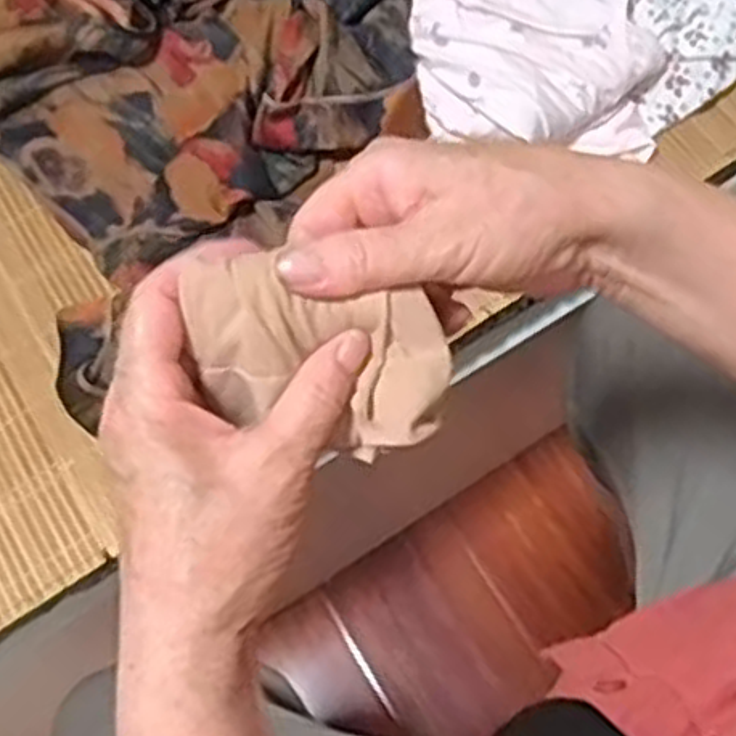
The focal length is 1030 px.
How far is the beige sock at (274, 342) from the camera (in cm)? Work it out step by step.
Endpoints: (180, 311), (450, 381)
True size ≈ 9.8 cm
Size in pixels = √((450 - 180)² + (381 - 311)²) = 279 px
Depth = focal length × true size / size in pixels = 1030 × 9.8 / 279 = 36.2 cm
